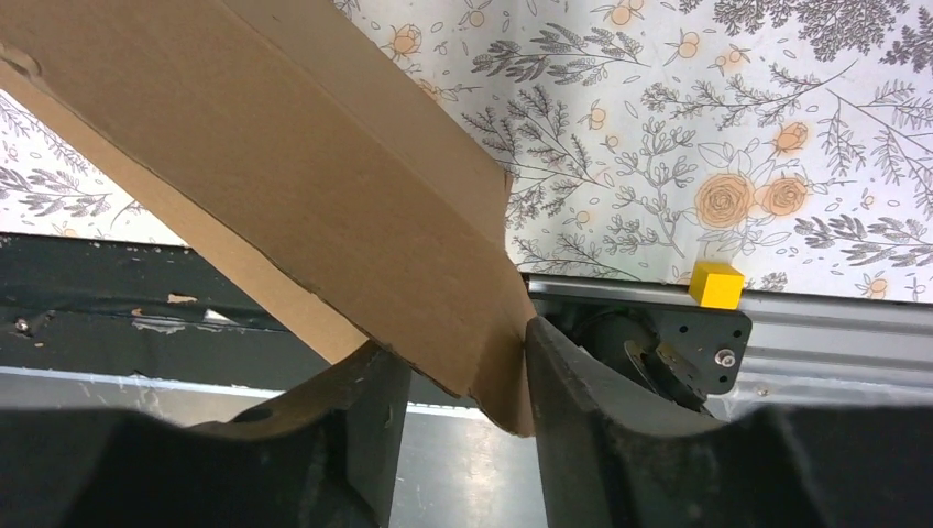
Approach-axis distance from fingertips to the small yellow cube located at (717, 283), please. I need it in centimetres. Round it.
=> 12 cm in the pointing direction.
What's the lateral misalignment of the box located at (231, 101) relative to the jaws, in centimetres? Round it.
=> 5 cm to the left, roughly.
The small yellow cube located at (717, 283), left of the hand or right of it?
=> right
